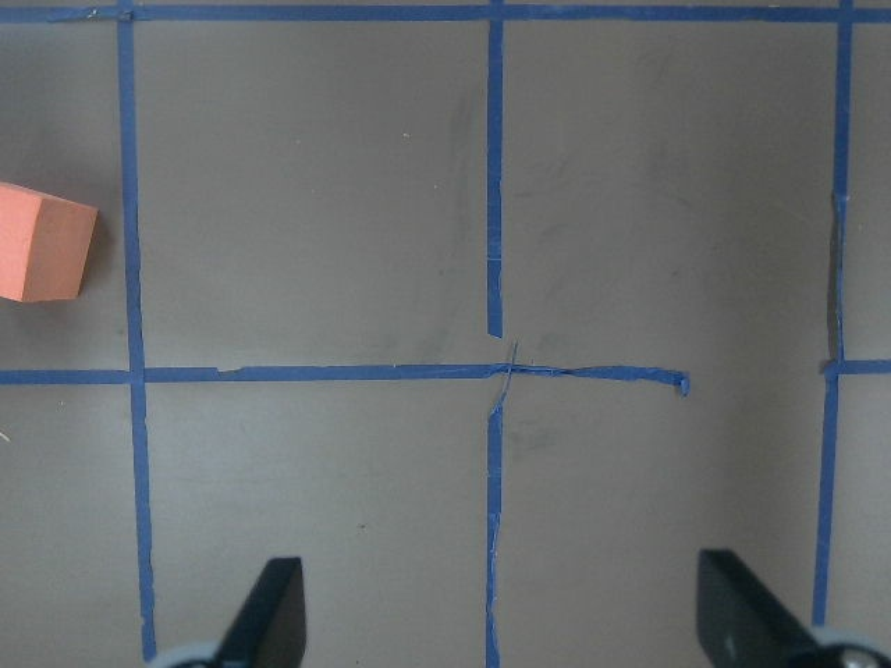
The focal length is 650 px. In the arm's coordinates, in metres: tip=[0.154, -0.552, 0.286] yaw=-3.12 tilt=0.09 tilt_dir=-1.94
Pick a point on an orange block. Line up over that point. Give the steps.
Orange block: at (45, 228)
Going straight down, the gripper lands at: (455, 412)
Error right in the image ≈ -0.243 m
Error up in the image ≈ 0.123 m
Image right, in the arm's axes = (cos(yaw), sin(yaw)) = (cos(-3.12), sin(-3.12)) = (-1.000, -0.022)
Image up, in the arm's axes = (-sin(yaw), cos(yaw)) = (0.022, -1.000)
Move = error right × image right + error up × image up = -0.243 × (-1.000, -0.022) + 0.123 × (0.022, -1.000) = (0.246, -0.118) m
Target = tip + move = (0.154, -0.552) + (0.246, -0.118) = (0.400, -0.670) m
Distance to move = √(0.246² + (-0.118)²) = 0.273 m
Lined up to begin with (within 0.02 m)? 0.273 ≥ 0.02, so no
